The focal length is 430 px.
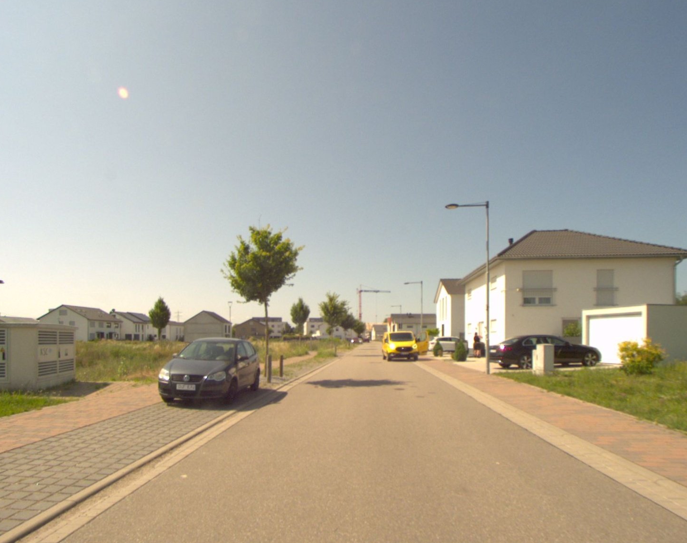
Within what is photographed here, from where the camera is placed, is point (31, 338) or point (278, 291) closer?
point (31, 338)

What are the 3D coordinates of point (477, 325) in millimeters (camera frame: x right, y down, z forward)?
(9586, 4023, 31652)

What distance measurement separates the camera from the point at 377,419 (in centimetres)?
817

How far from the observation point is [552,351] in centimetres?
1401

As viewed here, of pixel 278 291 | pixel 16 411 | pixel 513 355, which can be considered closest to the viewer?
pixel 16 411

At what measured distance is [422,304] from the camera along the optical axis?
126ft

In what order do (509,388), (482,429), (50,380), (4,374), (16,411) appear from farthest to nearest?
(509,388) > (50,380) > (4,374) > (16,411) > (482,429)

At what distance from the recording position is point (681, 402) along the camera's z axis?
8835 millimetres

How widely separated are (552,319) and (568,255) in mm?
3573

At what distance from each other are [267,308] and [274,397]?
409 cm

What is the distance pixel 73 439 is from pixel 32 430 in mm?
1054

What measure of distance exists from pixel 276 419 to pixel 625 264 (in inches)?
938

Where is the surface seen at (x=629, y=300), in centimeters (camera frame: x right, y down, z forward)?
(1561, 172, 2471)

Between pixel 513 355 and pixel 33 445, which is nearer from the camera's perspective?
pixel 33 445

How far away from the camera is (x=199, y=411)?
8.97 meters

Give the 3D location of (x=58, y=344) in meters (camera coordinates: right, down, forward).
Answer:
(-8.00, 2.02, 11.47)

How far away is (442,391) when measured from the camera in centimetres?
1216

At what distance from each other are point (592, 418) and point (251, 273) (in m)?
10.2

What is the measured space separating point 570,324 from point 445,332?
21286 mm

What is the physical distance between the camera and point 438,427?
24.3 feet

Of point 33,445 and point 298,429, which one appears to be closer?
point 33,445

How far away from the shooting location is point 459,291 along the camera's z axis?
4128 centimetres

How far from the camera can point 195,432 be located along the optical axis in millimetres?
7003
